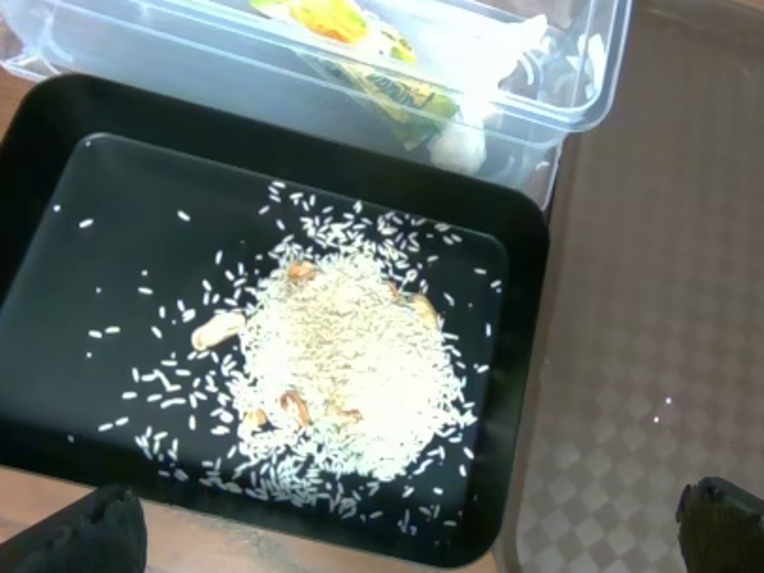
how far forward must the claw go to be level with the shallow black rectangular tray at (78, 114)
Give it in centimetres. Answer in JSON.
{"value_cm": 26.0}
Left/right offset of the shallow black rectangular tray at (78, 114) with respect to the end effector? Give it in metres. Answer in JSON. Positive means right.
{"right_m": -0.175}
